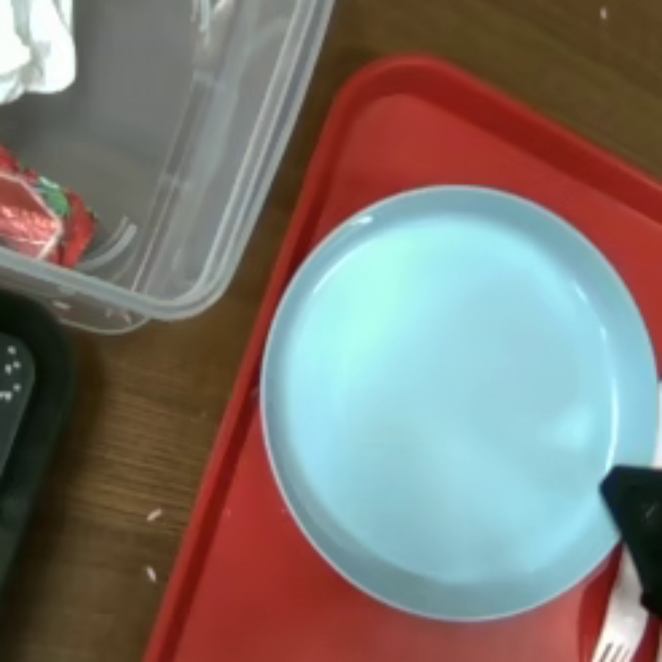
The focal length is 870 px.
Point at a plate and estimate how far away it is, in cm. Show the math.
Pixel: (459, 379)
Opposite edges: (458, 188), (458, 620)
Size in the image = 620 - 188 = 432 px
Physical size: about 19.0 cm
Distance from the camera = focal length * physical size / size in the image = 870 * 19.0 / 432 = 38.3 cm
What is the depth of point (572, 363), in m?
0.43
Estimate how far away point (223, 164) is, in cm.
31.3
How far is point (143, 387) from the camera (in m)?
0.35
